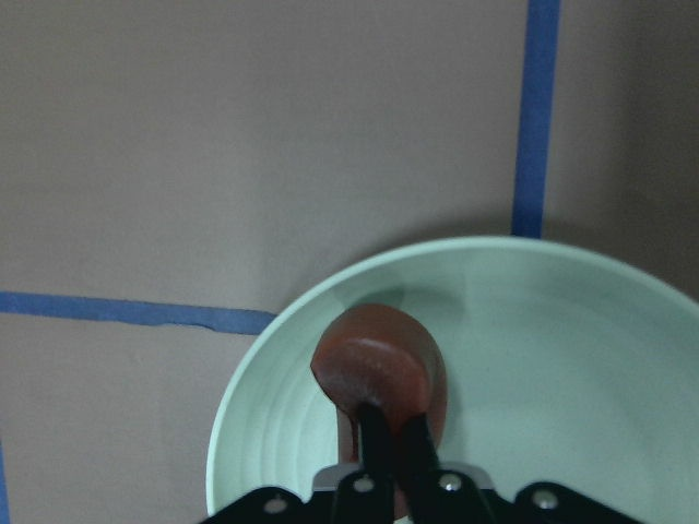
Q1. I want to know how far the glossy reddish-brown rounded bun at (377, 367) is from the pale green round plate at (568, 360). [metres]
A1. 0.069m.

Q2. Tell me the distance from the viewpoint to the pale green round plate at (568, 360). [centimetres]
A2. 17.4cm.

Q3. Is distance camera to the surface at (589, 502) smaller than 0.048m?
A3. No.

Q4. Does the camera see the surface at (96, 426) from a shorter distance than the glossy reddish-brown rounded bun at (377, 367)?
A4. No.

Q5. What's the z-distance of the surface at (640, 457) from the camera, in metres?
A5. 0.175m.

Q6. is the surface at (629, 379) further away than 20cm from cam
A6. No.

